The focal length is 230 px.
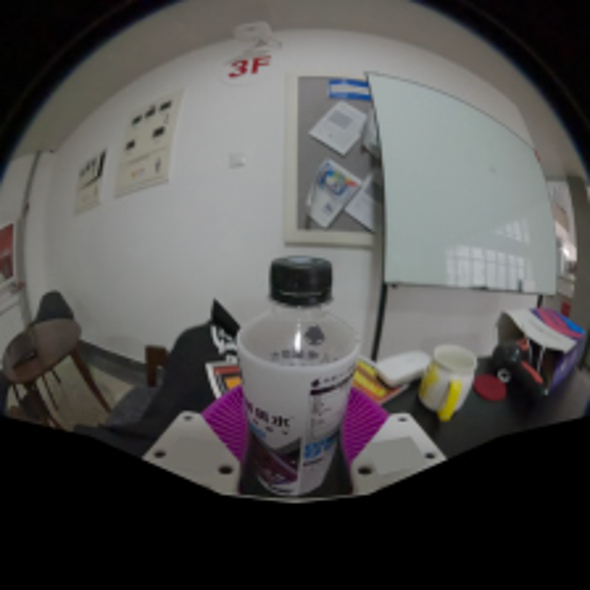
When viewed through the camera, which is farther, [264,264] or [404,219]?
[264,264]

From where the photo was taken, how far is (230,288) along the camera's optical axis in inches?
47.50

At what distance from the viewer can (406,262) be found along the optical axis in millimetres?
653

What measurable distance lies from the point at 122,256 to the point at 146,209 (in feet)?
1.300

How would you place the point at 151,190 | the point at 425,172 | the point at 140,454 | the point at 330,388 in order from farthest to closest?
the point at 151,190
the point at 425,172
the point at 140,454
the point at 330,388

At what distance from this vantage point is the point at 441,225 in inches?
24.40

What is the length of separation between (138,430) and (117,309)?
4.870 feet

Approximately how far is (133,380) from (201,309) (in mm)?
938

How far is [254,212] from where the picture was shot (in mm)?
1096

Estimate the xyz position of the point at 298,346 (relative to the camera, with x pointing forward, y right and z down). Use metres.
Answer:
(0.089, 0.001, 0.020)

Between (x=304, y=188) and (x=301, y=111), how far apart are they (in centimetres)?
45.1

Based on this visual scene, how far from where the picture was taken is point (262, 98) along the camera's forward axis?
3.009 ft

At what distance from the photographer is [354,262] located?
1095 mm

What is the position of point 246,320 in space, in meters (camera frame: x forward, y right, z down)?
(1.239, -0.269, 0.141)

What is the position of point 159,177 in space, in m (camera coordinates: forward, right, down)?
(1.084, -0.828, -0.709)

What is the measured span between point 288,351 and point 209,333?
52.6cm

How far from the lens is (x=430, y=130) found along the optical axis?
56.8cm

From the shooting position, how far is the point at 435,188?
603mm

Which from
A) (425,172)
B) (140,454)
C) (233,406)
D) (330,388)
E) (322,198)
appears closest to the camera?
(330,388)

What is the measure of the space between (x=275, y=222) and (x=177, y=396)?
908mm

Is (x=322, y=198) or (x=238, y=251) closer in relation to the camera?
(x=322, y=198)

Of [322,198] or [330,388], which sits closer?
[330,388]

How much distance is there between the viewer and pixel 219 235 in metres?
1.144
